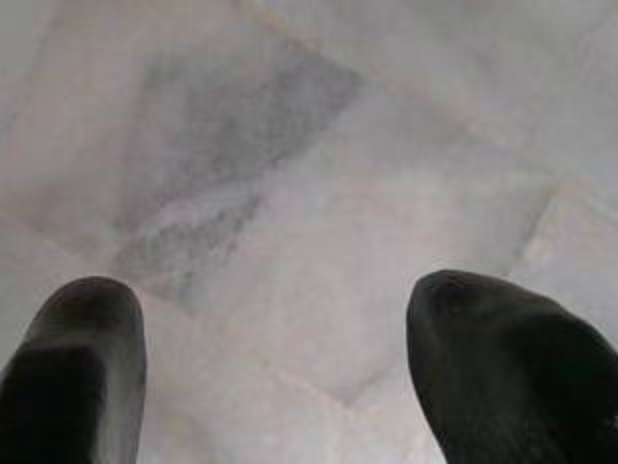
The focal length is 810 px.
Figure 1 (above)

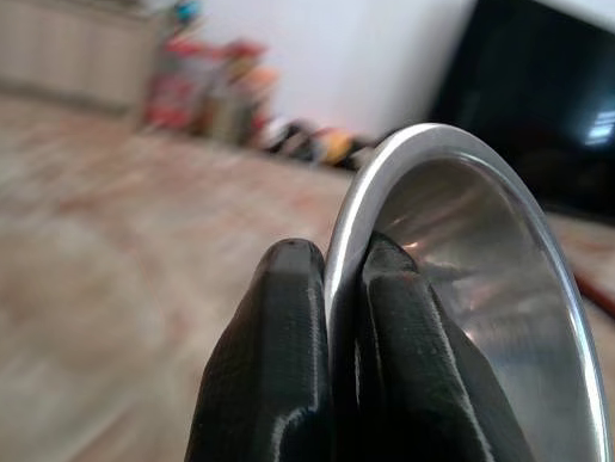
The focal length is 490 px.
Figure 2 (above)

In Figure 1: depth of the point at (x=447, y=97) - 720 millimetres
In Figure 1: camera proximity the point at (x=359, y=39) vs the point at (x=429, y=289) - The point at (x=429, y=289)
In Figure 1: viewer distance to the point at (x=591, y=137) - 732 millimetres
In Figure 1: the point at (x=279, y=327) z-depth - 675 millimetres
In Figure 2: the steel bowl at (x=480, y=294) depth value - 170 millimetres
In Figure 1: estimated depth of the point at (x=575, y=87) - 736 millimetres
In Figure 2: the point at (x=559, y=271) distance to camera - 170 millimetres
